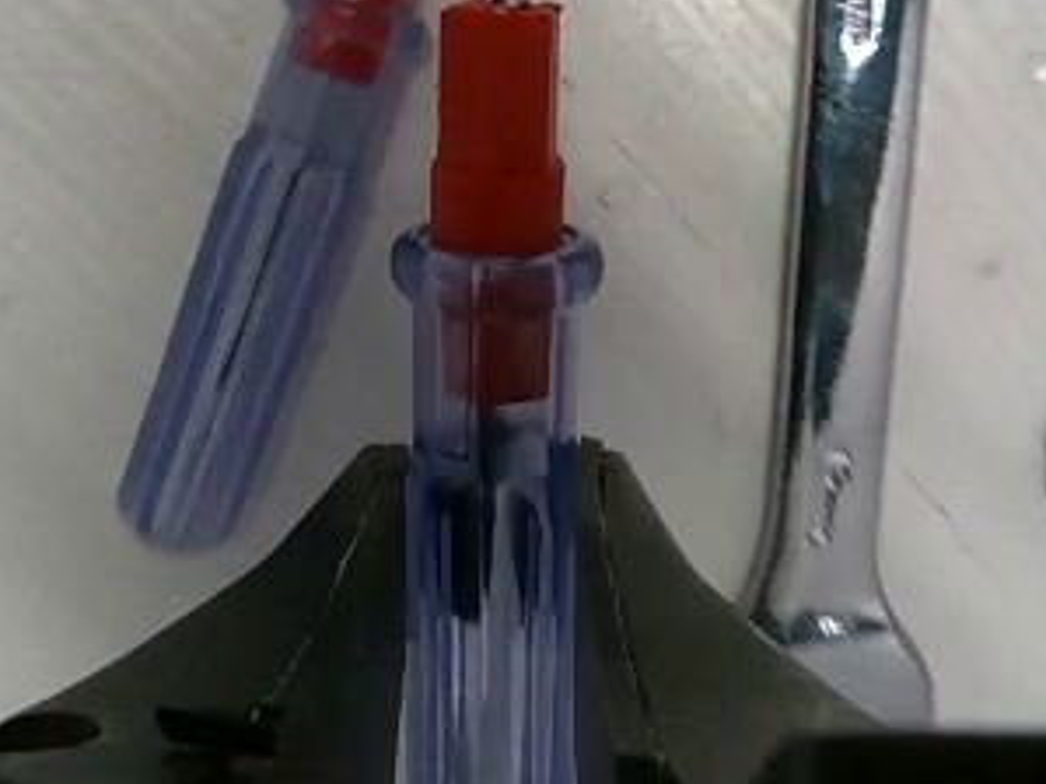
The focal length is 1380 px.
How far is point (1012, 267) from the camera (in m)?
0.167
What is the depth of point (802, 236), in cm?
16.4
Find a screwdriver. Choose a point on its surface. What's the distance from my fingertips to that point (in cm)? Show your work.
Where the fingertips would meet: pixel (495, 481), depth ≈ 14.9 cm
Screwdriver: pixel (278, 246), depth ≈ 15.6 cm
Ahead = object depth − fingertip depth = 15.6 − 14.9 = 0.7 cm
Right of the fingertips ≈ -2.5 cm
Down from the fingertips ≈ -2.6 cm
Total distance = √(ahead² + right² + down²) = √(0.7² + (-2.5)² + (-2.6)²) = 3.7 cm
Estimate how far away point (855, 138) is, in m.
0.160
